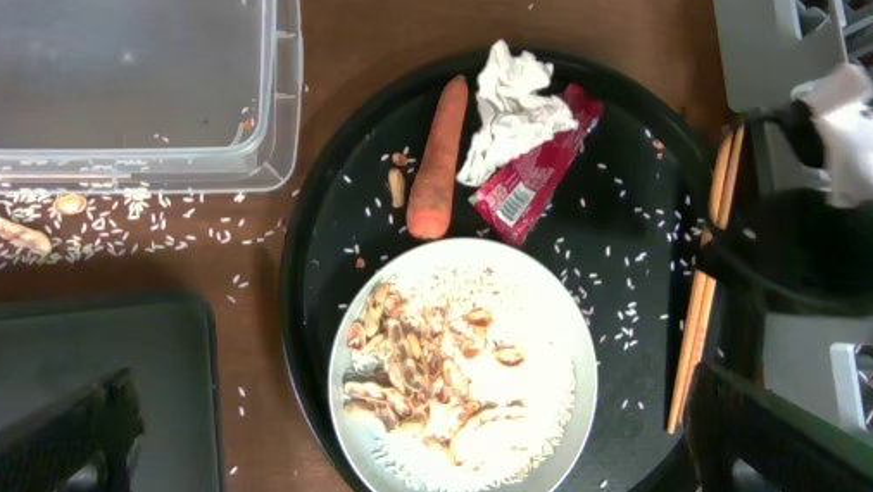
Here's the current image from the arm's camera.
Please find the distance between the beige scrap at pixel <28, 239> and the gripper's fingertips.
35.7 centimeters
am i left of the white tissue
yes
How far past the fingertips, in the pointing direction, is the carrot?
28.1 centimeters
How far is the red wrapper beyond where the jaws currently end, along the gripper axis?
30.2 centimeters
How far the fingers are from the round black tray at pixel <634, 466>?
38.9 centimeters
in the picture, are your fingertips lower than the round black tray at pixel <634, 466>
no
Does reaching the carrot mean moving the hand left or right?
right
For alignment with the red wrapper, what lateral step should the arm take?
right 6.9 centimeters
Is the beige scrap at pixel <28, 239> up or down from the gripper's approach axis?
down
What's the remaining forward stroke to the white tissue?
32.3 centimeters
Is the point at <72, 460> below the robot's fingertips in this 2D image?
yes
